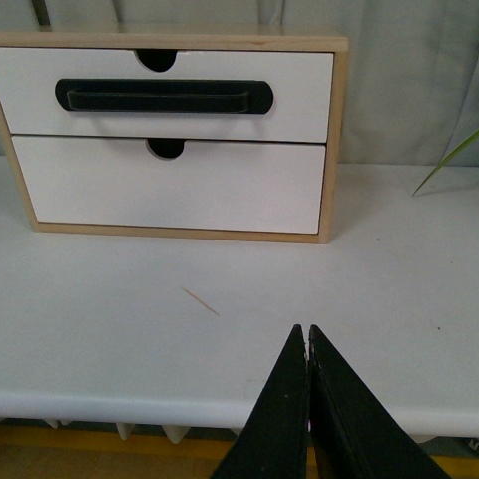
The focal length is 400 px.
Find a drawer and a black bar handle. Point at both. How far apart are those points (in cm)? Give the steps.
Drawer: pixel (26, 74), depth ~ 36.7 cm
Black bar handle: pixel (249, 97), depth ~ 35.3 cm
Gap in the image plane ~ 21.1 cm
Depth gap = 36.7 - 35.3 = 1.4 cm
Distance = sqrt(gap in the image plane**2 + depth gap**2) = sqrt(21.1**2 + 1.4**2) = 21.1 cm
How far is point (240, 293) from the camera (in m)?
0.37
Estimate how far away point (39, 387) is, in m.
0.28
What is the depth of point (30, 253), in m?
0.43
